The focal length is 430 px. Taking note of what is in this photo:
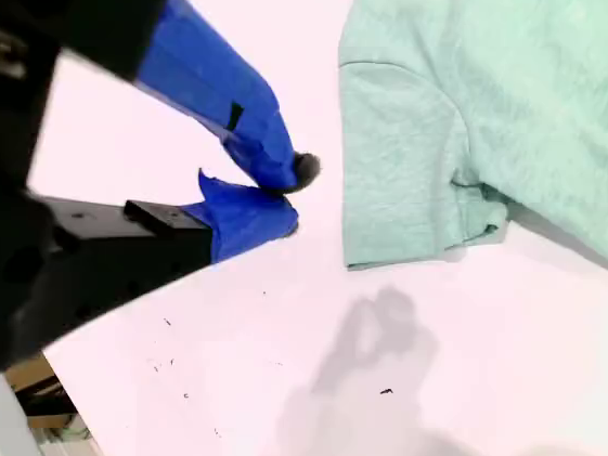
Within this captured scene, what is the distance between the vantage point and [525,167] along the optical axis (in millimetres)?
127

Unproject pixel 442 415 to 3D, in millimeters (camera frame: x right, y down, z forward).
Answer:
(45, 61, 135)

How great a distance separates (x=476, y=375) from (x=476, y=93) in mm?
91

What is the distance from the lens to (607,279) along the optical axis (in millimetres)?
115

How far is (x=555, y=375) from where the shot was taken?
11.8 centimetres

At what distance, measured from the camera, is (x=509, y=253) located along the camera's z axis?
132 mm

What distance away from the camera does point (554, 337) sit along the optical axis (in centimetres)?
12.0

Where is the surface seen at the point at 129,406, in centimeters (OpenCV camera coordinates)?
(-10.1, 10.4, 24.4)

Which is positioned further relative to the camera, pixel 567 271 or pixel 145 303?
pixel 145 303

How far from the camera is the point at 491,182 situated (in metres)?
0.133

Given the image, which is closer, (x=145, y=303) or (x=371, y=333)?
(x=371, y=333)

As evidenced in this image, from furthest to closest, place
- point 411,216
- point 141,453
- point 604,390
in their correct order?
1. point 141,453
2. point 411,216
3. point 604,390

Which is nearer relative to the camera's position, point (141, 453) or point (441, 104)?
point (441, 104)

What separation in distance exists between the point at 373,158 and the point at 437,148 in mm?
26

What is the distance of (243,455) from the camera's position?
0.601ft

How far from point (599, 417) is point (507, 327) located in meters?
0.032

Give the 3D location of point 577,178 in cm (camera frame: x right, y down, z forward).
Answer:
(7.7, -1.4, 12.0)

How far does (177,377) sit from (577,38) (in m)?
0.222

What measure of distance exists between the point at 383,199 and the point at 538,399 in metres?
0.082

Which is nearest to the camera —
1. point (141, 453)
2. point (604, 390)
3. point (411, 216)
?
point (604, 390)

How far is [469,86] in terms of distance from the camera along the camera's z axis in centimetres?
14.2

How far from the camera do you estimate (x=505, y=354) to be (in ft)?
0.417

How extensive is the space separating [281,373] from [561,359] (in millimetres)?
106
